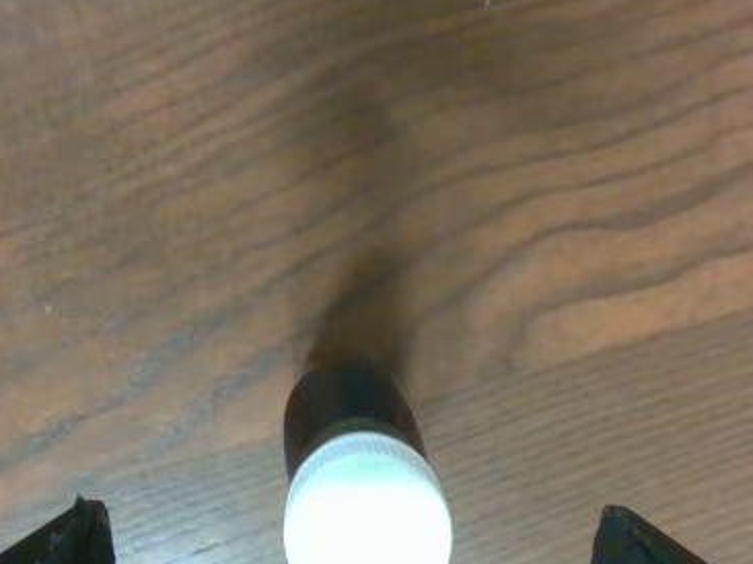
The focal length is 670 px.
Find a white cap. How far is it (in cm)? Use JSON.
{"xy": [369, 534], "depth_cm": 12.0}
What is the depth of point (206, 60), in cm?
22.5
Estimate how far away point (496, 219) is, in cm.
22.5
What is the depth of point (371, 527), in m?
0.12
